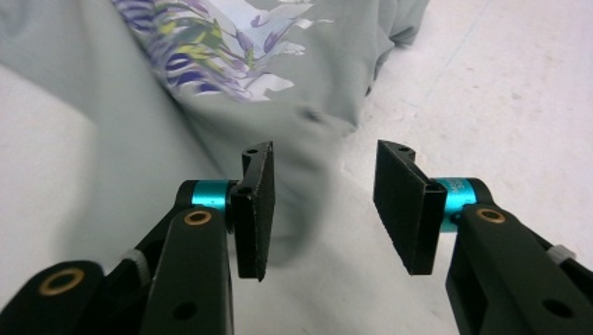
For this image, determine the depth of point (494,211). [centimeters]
Around 7.0 cm.
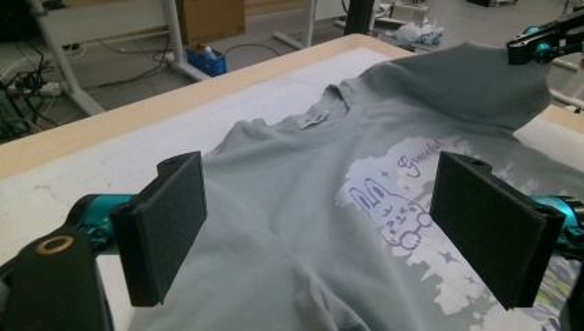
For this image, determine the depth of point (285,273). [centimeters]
Around 22.3 cm.
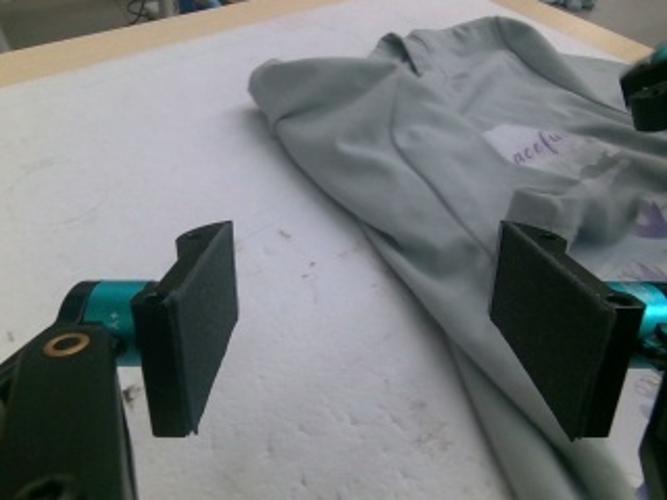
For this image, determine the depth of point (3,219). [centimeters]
Around 22.1 cm.
